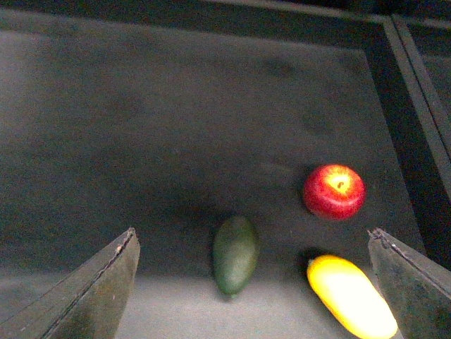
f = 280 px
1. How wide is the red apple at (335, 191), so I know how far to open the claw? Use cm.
7.9 cm
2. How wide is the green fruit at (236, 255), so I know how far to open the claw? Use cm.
5.6 cm
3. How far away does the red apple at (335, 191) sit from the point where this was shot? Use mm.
361 mm
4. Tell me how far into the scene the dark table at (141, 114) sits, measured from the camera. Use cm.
46.6 cm
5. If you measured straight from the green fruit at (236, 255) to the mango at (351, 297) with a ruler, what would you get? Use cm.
13.9 cm
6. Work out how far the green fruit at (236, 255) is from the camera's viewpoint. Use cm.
32.4 cm
